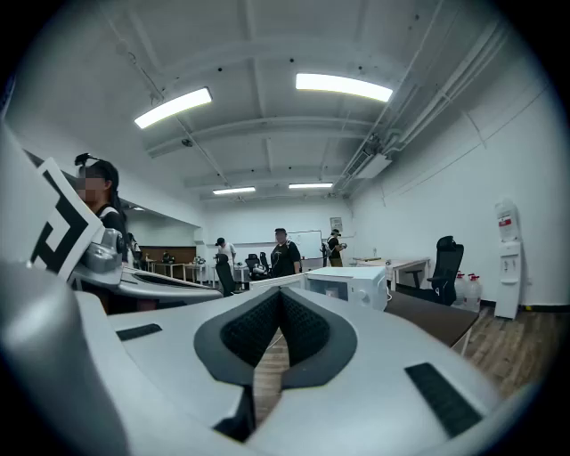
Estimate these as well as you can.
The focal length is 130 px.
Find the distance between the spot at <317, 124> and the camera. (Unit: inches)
~88.8 in
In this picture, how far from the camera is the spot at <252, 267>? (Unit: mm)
~3732 mm
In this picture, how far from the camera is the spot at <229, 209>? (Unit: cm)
~486.0 cm
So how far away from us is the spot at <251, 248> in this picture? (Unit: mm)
~4621 mm
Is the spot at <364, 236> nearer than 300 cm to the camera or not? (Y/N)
N
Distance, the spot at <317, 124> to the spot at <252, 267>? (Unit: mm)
~3875 mm
